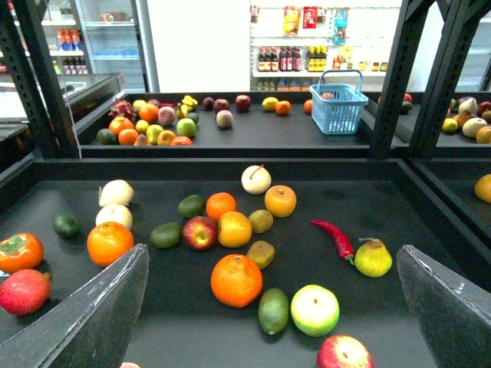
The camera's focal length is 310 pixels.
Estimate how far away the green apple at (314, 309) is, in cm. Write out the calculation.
Real span ≈ 8.5 cm
Edges: (296, 292), (332, 327)
Span in the image = sqrt((332 - 296)^2 + (327 - 292)^2) = 50 px
Distance = focal length * real span / span in the image = 310 * 8.5 / 50 = 52.7 cm
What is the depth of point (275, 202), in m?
0.824
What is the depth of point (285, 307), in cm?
55.2
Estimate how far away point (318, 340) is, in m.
0.535
